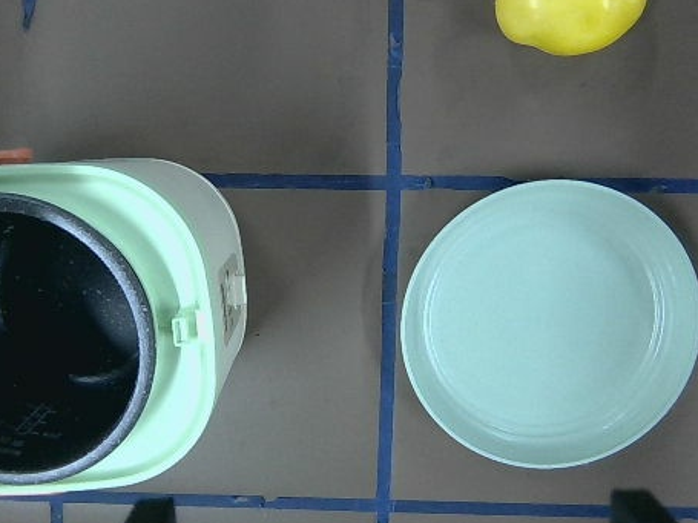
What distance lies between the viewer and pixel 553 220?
1.566 feet

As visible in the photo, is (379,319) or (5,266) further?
(379,319)

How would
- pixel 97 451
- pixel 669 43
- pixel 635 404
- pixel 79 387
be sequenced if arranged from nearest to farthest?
pixel 97 451, pixel 79 387, pixel 669 43, pixel 635 404

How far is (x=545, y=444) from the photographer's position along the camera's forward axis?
0.51 m

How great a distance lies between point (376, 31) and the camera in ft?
1.53

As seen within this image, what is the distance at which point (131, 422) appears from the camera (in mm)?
320

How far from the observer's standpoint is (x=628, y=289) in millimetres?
488

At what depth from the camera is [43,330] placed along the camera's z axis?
0.45m

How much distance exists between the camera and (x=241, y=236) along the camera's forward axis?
497mm

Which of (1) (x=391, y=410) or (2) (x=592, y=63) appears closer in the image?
(2) (x=592, y=63)

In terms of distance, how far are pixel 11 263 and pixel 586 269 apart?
37.3 cm

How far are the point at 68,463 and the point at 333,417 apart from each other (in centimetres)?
23.1

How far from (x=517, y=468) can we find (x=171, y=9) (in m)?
0.41

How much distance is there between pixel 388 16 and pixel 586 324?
250mm

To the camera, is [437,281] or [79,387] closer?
[79,387]

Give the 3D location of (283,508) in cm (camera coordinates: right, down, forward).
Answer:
(-5.0, 18.6, 53.6)

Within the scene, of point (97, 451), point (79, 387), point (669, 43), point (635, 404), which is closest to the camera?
point (97, 451)

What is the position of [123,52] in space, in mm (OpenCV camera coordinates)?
(-152, -141, 474)

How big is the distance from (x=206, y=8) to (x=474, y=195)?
0.22 m

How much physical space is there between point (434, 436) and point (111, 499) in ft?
0.81

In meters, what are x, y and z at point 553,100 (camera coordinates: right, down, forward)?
(0.137, -0.108, 0.474)

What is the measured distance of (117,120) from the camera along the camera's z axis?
1.583 feet

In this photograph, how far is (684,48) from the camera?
1.526 ft
